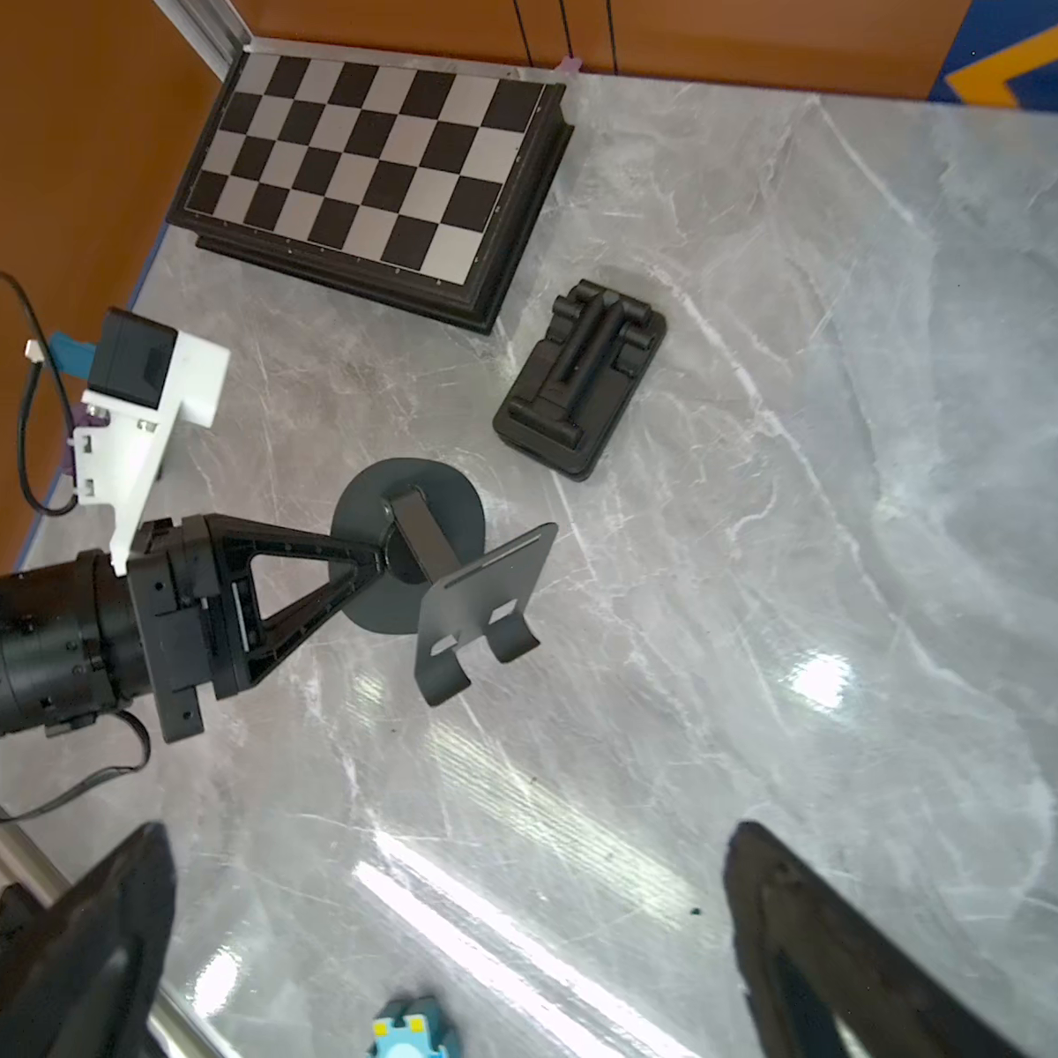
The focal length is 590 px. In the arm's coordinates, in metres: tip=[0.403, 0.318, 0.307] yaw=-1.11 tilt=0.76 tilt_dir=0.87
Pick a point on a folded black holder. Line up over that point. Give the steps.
Folded black holder: pixel (580, 381)
Where the gripper would land: (620, 714)
Error right in the image ≈ -0.012 m
Error up in the image ≈ 0.187 m
Image right, in the arm's axes = (cos(yaw), sin(yaw)) = (cos(-1.11), sin(-1.11)) = (0.445, -0.896)
Image up, in the arm's axes = (-sin(yaw), cos(yaw)) = (0.896, 0.445)
Move = error right · image right + error up · image up = -0.012 · (0.445, -0.896) + 0.187 · (0.896, 0.445) = (0.162, 0.094) m
Target = tip + move = (0.403, 0.318) + (0.162, 0.094) = (0.565, 0.412) m
Length of the move = √(0.162² + 0.094²) = 0.187 m
Lined up before the move (within 0.02 m)? 0.187 ≥ 0.02, so no
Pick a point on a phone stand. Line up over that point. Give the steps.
Phone stand: pixel (428, 549)
Where the gripper would land: (620, 714)
Error right in the image ≈ -0.066 m
Error up in the image ≈ 0.073 m
Image right, in the arm's axes = (cos(yaw), sin(yaw)) = (cos(-1.11), sin(-1.11)) = (0.445, -0.896)
Image up, in the arm's axes = (-sin(yaw), cos(yaw)) = (0.896, 0.445)
Move = error right · image right + error up · image up = -0.066 · (0.445, -0.896) + 0.073 · (0.896, 0.445) = (0.036, 0.092) m
Target = tip + move = (0.403, 0.318) + (0.036, 0.092) = (0.439, 0.410) m
Length of the move = √(0.036² + 0.092²) = 0.099 m
Lined up before the move (within 0.02 m)? 0.099 ≥ 0.02, so no
